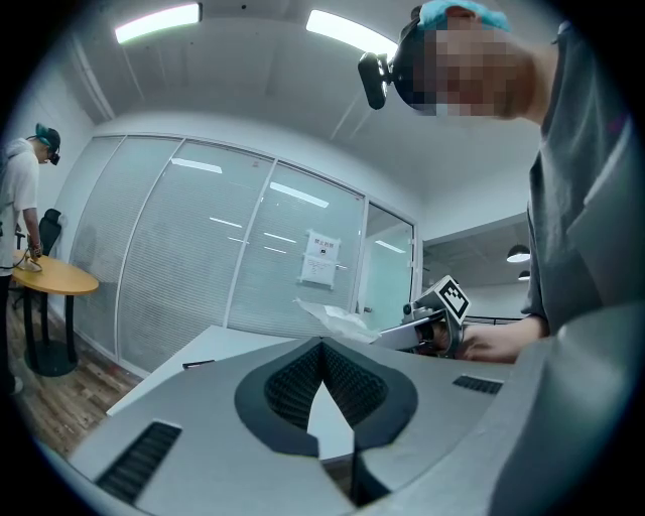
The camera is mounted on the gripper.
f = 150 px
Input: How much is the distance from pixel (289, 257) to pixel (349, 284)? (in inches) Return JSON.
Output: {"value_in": 24.9}
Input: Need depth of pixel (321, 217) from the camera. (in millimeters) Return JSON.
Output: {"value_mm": 1468}
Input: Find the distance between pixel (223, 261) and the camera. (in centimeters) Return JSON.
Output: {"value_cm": 109.8}
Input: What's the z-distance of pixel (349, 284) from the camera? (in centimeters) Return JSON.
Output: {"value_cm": 147.5}
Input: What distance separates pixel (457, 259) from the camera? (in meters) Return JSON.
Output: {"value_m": 3.618}
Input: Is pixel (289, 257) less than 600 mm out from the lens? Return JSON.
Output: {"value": false}
